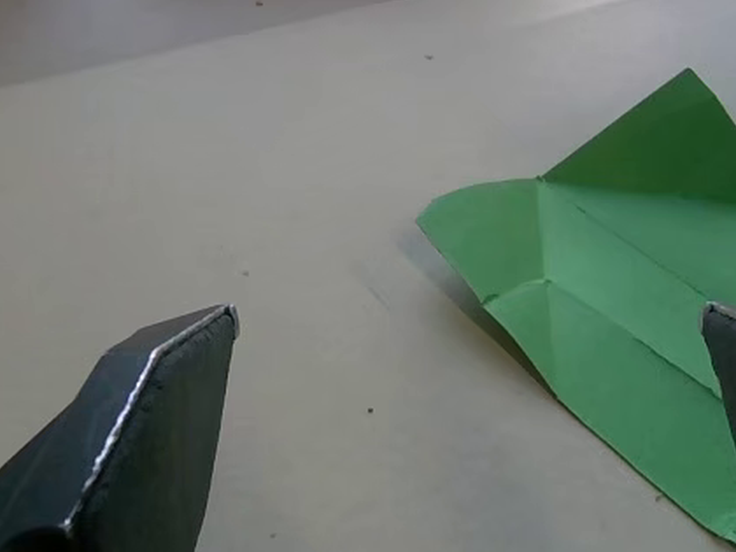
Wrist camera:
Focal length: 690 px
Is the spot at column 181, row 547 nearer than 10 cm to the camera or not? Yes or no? Yes
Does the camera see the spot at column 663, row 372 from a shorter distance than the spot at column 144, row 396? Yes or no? No
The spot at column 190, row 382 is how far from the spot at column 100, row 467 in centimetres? 2
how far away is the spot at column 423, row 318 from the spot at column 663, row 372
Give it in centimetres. 7
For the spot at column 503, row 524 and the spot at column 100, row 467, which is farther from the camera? spot at column 503, row 524
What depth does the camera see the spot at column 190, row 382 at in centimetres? 8
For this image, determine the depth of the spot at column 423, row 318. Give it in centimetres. 21
